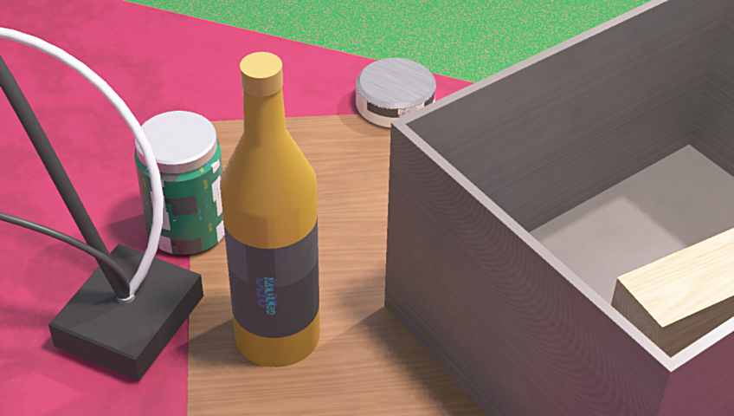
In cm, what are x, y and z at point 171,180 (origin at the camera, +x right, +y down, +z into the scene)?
(-17.3, -2.4, 105.9)

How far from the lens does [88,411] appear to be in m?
1.005

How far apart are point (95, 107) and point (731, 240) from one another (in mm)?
672

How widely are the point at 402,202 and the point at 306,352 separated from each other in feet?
0.550

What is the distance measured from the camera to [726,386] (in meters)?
0.850

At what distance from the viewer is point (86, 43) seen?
1368 mm

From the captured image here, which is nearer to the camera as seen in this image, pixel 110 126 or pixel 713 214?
pixel 713 214

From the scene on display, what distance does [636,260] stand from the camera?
1131 millimetres

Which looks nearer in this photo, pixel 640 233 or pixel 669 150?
pixel 640 233

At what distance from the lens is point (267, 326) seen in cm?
100.0

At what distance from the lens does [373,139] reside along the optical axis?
4.117 ft

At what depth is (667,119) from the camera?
1190 millimetres

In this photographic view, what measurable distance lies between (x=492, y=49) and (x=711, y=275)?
1.692m

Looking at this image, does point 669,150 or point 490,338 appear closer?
point 490,338

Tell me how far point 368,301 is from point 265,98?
297 millimetres

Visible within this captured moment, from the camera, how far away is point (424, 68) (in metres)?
1.284

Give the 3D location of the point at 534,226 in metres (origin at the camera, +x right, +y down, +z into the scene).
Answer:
(0.162, 0.018, 1.155)

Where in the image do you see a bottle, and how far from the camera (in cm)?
(270,227), 91.7 cm
